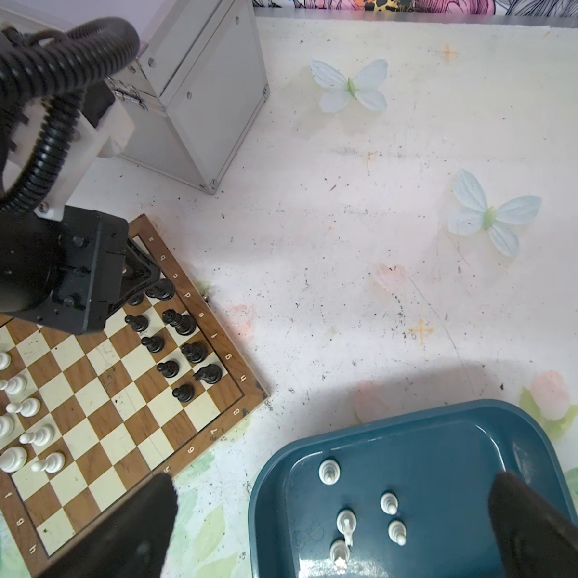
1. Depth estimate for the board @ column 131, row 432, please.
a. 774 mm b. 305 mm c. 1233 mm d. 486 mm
b
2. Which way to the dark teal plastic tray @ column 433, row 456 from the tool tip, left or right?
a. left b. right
b
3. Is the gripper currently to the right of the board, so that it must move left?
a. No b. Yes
b
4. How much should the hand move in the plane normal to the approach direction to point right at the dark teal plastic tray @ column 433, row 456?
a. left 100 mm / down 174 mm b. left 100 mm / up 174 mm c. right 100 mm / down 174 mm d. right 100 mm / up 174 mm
c
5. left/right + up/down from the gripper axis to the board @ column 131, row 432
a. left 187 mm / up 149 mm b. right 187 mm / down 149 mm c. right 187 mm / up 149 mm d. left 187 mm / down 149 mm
d
